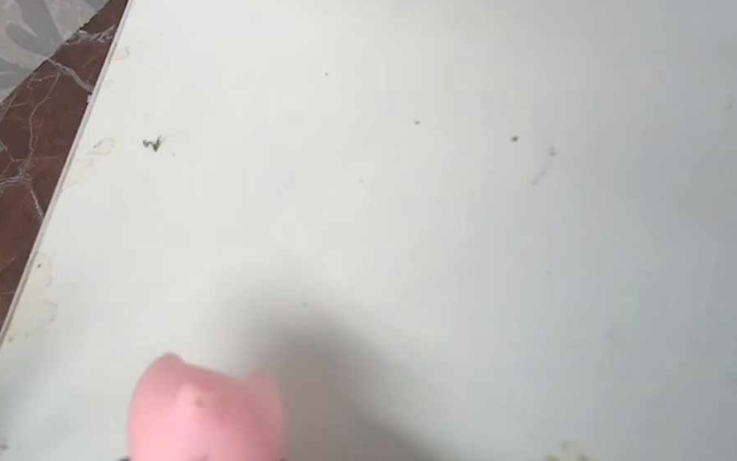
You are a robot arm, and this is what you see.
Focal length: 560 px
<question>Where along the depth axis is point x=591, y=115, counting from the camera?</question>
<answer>About 14.3 centimetres from the camera.</answer>
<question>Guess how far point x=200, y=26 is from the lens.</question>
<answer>It's 18.6 centimetres away.</answer>
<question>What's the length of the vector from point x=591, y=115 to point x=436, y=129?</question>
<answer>Roughly 3.2 centimetres.</answer>
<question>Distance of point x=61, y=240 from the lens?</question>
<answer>Approximately 14.5 centimetres.</answer>
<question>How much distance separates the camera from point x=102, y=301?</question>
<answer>It's about 13.3 centimetres away.</answer>
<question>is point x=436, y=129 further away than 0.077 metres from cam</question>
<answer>yes</answer>
